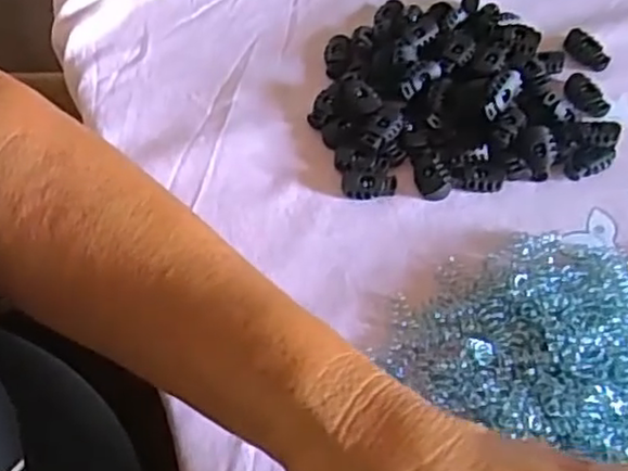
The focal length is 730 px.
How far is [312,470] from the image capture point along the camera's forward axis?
0.680ft

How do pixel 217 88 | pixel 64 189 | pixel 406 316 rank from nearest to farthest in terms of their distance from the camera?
pixel 64 189, pixel 406 316, pixel 217 88

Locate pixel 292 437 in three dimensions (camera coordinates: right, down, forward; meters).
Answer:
(-0.006, 0.059, 0.211)

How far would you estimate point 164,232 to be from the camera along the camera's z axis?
0.847 feet

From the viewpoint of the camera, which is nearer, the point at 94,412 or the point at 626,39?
the point at 94,412

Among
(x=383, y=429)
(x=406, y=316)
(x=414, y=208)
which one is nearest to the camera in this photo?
(x=383, y=429)

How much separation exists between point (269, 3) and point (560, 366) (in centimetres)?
28.9

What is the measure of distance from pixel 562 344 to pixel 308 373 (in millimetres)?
149

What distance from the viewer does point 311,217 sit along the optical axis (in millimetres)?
378

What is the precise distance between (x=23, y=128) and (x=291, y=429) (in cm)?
15.6

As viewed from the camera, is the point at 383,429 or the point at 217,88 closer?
the point at 383,429

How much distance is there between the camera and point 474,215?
0.377 metres

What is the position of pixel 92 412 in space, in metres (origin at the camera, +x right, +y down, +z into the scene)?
(-0.098, 0.079, 0.320)

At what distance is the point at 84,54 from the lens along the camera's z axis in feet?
1.455

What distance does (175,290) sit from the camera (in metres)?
0.243

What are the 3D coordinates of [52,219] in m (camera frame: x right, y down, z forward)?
(-0.095, -0.006, 0.262)

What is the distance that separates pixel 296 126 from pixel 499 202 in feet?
0.383

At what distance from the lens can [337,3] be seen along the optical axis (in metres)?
0.463

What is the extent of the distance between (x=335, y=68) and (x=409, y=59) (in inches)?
1.74

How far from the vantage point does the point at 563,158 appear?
39.0cm

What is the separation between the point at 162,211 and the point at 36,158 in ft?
0.171

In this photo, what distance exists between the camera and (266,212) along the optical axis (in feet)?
1.246

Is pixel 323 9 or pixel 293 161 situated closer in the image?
pixel 293 161
